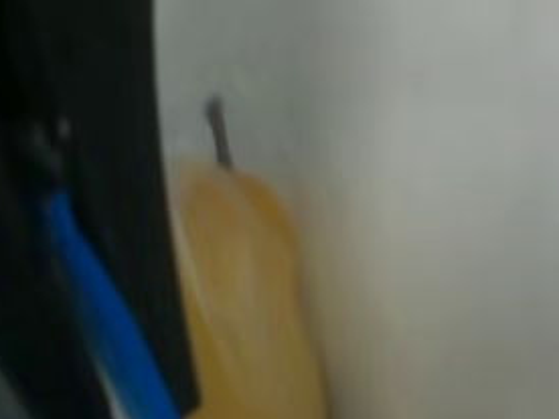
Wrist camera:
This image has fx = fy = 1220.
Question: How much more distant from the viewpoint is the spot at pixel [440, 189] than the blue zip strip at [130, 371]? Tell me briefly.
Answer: 14.7 cm behind.

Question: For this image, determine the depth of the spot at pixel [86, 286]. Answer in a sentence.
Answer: Its depth is about 11.6 cm.

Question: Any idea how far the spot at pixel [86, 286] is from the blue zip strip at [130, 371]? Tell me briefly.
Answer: 1.0 cm or so.

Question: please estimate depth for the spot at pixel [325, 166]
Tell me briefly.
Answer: Looks like 29.6 cm.

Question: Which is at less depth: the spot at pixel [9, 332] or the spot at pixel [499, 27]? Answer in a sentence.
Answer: The nearer one is the spot at pixel [9, 332].

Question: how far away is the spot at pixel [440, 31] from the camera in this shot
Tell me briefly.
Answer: Close to 26.7 cm.

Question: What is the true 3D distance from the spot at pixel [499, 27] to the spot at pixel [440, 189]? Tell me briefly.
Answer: Close to 3.6 cm.

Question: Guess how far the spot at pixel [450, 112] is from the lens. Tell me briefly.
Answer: About 26.5 cm.

